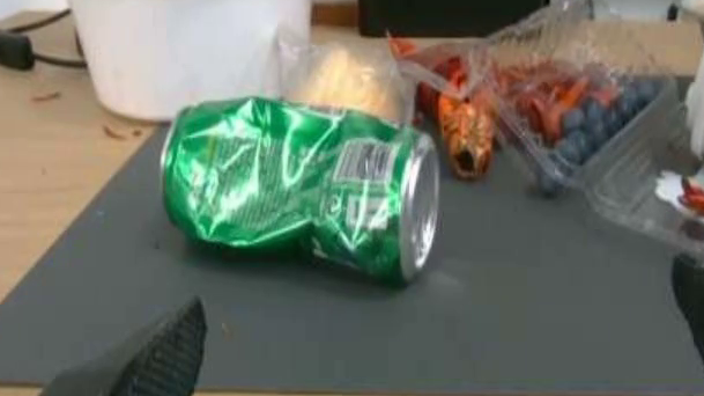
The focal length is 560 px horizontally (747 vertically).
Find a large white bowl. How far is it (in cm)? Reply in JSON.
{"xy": [178, 15], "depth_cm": 41.1}
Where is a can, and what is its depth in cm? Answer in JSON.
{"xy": [262, 174], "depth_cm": 29.2}
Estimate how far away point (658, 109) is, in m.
0.422
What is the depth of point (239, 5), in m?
0.425
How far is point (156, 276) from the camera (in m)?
0.292
